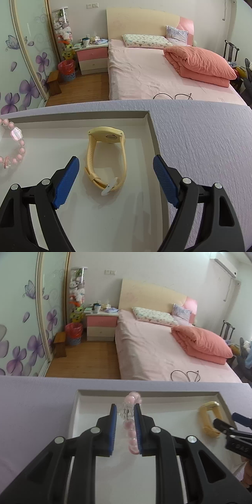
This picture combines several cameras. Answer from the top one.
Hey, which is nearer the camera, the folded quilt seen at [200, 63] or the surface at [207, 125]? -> The surface at [207, 125]
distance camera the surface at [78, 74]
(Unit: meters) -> 1.678m
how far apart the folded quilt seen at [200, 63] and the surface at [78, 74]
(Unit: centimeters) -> 169.7cm
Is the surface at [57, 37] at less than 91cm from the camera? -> Nope
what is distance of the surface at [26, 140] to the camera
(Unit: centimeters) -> 16.5cm
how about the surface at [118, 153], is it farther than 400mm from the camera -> Nope
